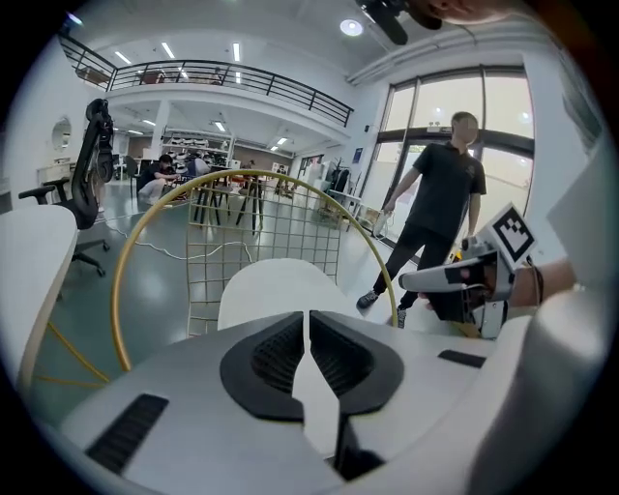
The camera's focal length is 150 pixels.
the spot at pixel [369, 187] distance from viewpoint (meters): 3.439
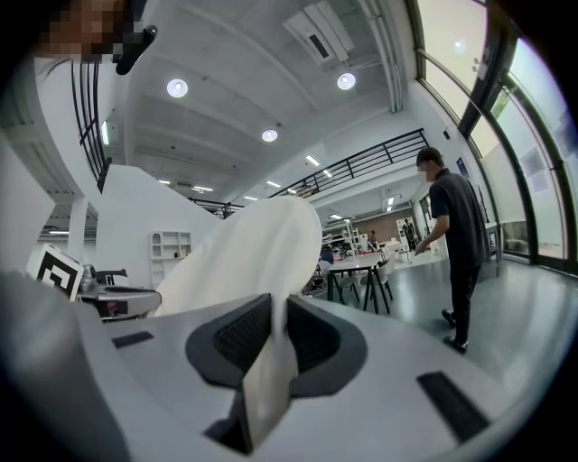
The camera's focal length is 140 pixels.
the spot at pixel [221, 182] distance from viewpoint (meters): 6.601
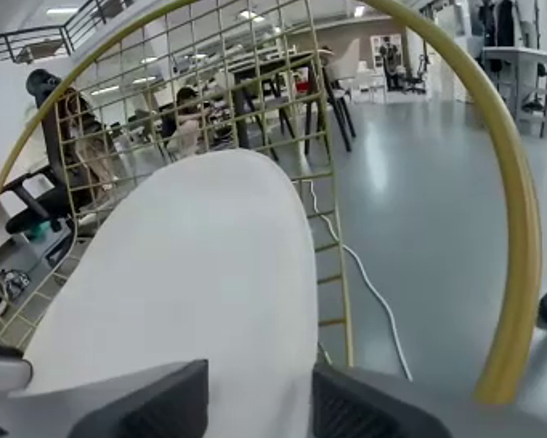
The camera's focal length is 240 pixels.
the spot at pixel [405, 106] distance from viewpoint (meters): 3.069
